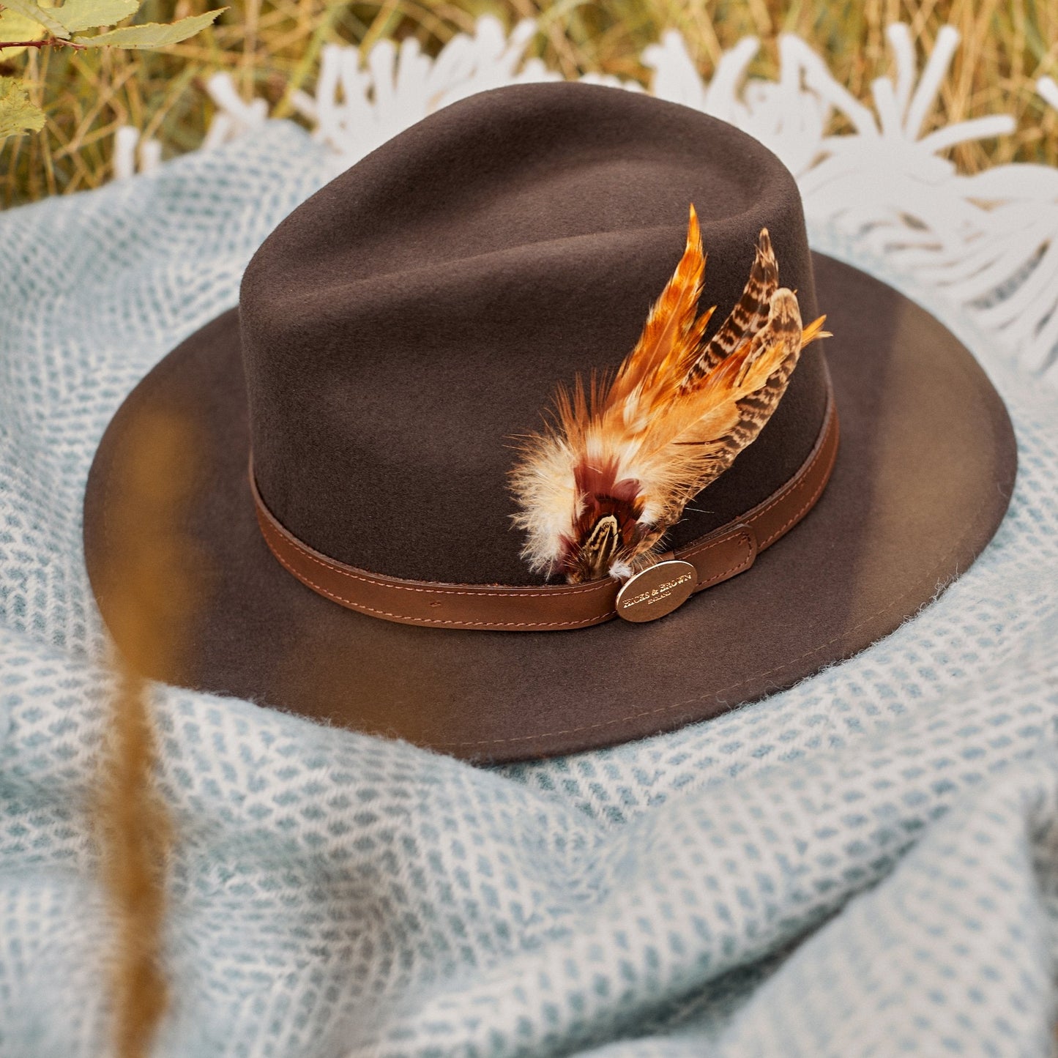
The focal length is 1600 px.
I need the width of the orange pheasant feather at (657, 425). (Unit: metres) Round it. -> 0.06 m
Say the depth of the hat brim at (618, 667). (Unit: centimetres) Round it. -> 59 cm
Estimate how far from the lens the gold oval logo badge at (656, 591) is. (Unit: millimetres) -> 595 mm
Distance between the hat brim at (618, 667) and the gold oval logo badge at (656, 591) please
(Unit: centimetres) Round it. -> 3 cm
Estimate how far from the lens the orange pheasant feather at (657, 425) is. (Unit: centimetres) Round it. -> 57 cm
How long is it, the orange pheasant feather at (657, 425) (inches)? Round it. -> 5 in
